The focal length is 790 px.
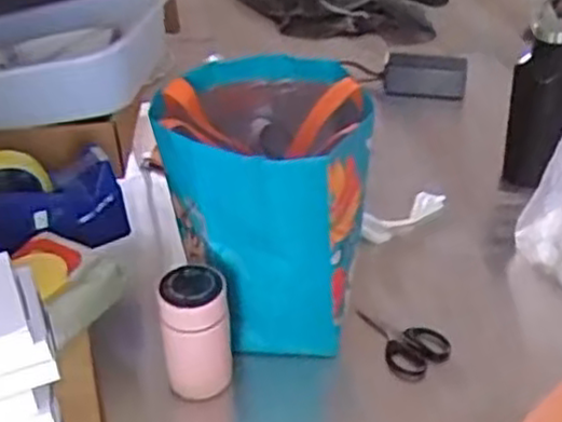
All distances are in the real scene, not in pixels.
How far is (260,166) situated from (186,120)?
14.2 cm

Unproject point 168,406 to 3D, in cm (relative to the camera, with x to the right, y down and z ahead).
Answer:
(-11.5, 20.1, 81.7)

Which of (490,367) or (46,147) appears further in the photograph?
(46,147)

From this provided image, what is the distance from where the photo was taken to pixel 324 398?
0.802 m

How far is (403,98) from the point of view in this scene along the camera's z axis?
51.12 inches

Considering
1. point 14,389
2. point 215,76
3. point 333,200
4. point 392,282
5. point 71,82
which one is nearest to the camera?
point 14,389

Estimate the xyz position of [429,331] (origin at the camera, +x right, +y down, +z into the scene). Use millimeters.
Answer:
(162, 131, 854)

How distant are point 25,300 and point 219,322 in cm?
20.0

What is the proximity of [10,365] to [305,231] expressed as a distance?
285mm

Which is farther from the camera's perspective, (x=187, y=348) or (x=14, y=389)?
(x=187, y=348)

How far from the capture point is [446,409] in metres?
0.768

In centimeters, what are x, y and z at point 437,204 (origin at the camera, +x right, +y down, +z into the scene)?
(20.7, -0.9, 103.9)

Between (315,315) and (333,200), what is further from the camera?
(315,315)

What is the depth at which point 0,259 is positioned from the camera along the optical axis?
596 mm

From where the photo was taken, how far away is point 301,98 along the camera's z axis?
87.5 centimetres

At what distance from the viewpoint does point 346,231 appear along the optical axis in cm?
75.7

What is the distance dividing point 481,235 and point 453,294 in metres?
0.117

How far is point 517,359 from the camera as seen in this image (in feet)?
2.671

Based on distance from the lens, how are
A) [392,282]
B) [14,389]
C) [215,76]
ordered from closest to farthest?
[14,389], [215,76], [392,282]

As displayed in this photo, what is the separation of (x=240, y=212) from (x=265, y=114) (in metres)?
0.200

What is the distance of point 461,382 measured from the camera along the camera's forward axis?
0.800 m

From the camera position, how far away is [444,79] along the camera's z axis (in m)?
1.311

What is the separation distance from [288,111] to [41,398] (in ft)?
1.412
